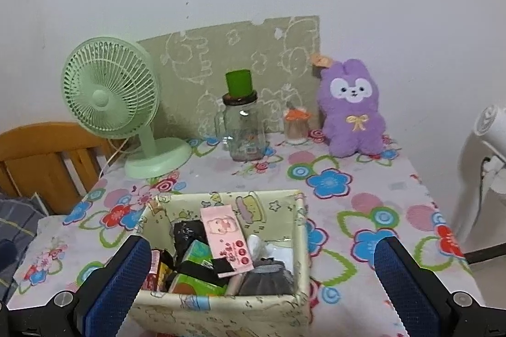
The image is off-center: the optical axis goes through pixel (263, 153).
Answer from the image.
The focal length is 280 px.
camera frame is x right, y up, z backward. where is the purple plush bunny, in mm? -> 187, 69, -547
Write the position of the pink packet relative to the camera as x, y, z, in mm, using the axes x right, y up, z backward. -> -38, -91, -302
